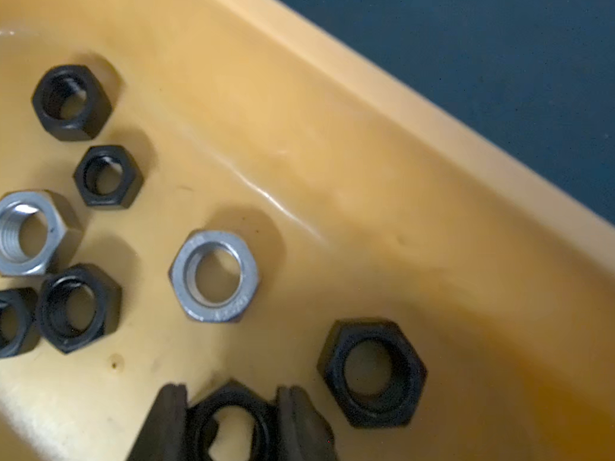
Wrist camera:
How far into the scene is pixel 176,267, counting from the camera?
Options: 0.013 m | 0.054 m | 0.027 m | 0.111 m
0.111 m
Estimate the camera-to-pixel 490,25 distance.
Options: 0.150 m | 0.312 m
0.150 m
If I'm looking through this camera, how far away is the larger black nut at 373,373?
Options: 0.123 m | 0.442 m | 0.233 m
0.123 m
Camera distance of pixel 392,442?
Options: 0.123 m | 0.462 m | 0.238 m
0.123 m
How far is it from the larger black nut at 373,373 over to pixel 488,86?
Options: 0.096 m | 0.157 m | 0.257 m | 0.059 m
0.096 m
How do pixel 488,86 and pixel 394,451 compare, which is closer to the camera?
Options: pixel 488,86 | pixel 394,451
pixel 394,451
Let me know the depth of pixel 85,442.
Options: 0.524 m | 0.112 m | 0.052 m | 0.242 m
0.112 m
